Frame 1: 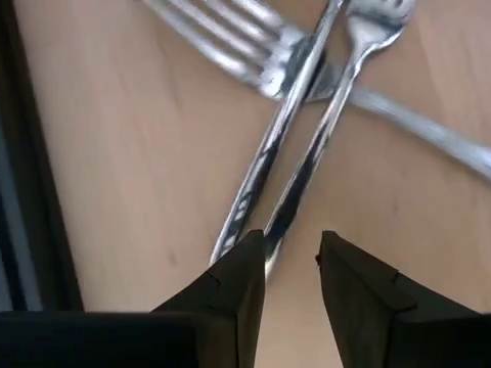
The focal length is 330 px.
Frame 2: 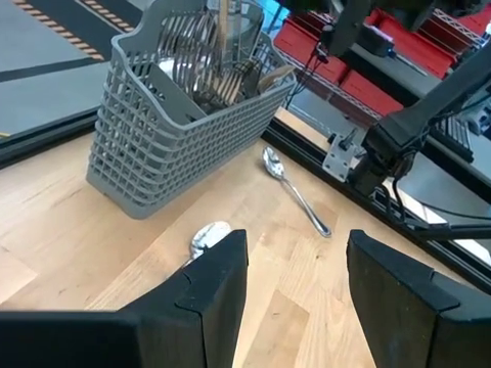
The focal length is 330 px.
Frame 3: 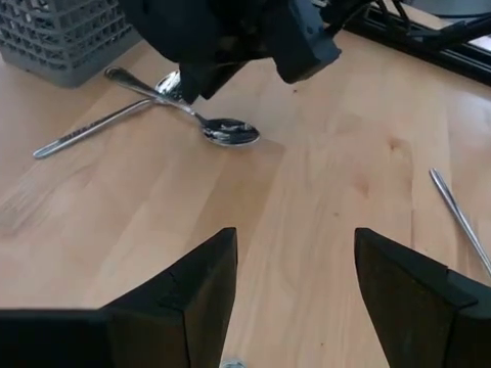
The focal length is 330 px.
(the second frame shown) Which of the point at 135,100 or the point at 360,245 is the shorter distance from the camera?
The point at 360,245.
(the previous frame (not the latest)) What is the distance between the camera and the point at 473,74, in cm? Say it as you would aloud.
Forty-eight centimetres.
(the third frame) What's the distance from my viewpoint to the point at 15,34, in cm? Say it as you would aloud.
Thirty-one centimetres.
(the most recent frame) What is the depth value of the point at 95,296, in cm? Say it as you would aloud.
Twenty-three centimetres.
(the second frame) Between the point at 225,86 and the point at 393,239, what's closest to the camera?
The point at 225,86.
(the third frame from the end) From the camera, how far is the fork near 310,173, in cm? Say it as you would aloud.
Twelve centimetres.
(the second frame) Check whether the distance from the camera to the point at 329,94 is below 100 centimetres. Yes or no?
No.
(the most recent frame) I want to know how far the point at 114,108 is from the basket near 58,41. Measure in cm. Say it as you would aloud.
Seven centimetres.
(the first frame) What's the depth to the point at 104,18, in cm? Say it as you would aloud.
Fourteen centimetres.
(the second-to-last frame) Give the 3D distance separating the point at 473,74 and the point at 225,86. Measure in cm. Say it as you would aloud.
Thirty-eight centimetres.
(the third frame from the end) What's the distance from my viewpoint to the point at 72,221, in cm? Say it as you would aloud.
Fourteen centimetres.
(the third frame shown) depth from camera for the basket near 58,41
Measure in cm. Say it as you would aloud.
Thirty centimetres.
